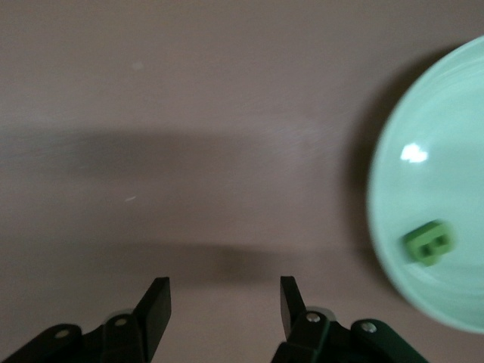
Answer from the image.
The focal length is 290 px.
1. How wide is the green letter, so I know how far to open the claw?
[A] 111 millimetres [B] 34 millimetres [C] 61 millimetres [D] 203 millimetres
[B]
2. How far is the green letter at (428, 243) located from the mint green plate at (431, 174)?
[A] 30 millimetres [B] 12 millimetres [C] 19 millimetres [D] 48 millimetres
[D]
